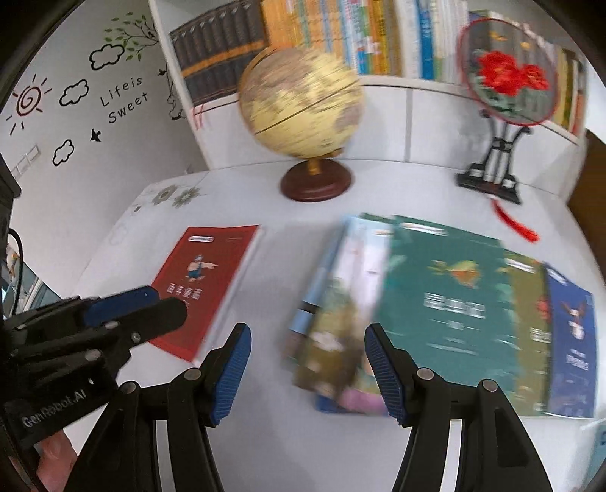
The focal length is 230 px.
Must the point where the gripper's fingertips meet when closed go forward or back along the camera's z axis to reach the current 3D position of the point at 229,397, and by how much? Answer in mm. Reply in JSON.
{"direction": "back", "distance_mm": 54}

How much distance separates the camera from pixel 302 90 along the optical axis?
22.2cm

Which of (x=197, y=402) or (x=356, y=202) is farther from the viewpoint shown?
(x=356, y=202)

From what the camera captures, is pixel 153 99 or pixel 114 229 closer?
pixel 114 229

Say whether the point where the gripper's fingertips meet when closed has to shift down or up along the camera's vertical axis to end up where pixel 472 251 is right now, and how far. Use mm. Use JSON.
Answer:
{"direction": "up", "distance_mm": 58}

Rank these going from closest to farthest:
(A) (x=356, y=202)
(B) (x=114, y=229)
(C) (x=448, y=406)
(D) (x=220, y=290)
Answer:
(C) (x=448, y=406) < (D) (x=220, y=290) < (A) (x=356, y=202) < (B) (x=114, y=229)

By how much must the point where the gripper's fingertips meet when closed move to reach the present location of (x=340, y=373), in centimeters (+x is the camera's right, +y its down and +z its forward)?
(2.9, 5.7, 6.4)

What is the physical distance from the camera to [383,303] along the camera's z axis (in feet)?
0.725

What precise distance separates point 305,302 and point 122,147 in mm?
1711

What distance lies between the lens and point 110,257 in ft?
1.392

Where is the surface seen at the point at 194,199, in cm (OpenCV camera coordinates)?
(-26.0, -15.9, 48.1)

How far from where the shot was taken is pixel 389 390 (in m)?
0.076

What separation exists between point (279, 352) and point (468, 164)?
0.527m

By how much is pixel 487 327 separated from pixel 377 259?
0.489 ft

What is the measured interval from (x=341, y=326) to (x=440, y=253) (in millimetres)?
147

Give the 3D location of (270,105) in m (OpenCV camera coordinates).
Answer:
(-0.045, -0.204, 0.238)

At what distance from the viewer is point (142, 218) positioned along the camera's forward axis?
1.616 feet

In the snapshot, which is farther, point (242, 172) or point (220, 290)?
point (242, 172)

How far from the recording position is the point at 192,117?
0.430m

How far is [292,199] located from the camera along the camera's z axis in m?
0.403

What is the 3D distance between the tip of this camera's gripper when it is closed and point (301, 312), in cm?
12.2

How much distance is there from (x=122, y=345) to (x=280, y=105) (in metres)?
0.289

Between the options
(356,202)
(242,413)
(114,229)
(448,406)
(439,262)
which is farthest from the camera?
(114,229)

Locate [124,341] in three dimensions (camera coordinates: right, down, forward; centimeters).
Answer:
(-7.2, 2.9, 6.8)

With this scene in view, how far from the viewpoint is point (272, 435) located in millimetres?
185

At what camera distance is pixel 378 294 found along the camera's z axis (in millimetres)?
233

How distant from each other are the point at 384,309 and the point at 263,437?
0.177m
